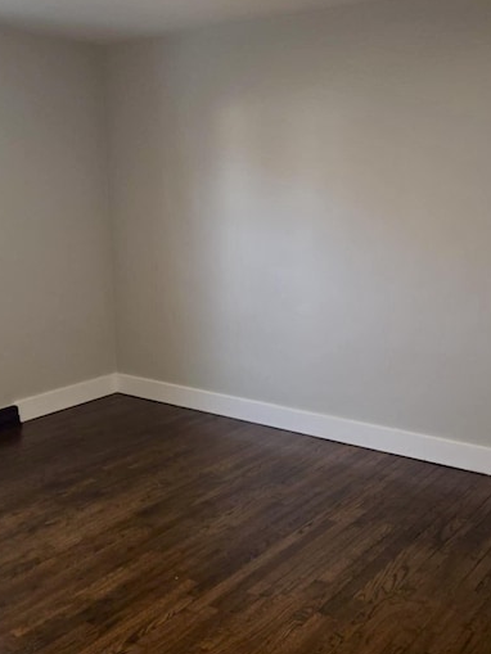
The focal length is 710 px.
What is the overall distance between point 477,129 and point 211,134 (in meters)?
1.58

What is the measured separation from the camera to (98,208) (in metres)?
4.80

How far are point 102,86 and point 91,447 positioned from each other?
2363mm

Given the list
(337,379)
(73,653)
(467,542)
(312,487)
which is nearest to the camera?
(73,653)

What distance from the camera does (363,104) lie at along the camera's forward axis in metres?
3.69

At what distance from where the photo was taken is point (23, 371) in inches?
174

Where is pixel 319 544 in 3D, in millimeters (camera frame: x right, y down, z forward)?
(302, 887, 2832)

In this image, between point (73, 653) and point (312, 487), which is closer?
point (73, 653)

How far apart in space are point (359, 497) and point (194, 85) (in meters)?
2.58

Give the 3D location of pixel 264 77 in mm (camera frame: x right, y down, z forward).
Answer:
(100, -1354, 4012)

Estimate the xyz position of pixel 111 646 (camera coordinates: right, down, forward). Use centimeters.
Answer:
(-43, 102, 217)

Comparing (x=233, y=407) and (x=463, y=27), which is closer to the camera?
(x=463, y=27)

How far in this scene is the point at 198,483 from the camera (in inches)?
136

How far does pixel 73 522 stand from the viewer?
3.03m

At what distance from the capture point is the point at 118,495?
10.9ft

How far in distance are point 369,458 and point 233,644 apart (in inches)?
70.1

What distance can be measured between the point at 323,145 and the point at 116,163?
1.57 meters

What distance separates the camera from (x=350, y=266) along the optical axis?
3.86 meters

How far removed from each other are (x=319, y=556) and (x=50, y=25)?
3160mm

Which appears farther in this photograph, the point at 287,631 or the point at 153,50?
the point at 153,50

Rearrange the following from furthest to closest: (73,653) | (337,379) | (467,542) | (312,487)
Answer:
(337,379)
(312,487)
(467,542)
(73,653)

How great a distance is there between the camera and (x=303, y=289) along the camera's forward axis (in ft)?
13.3

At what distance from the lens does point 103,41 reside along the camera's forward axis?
14.8ft
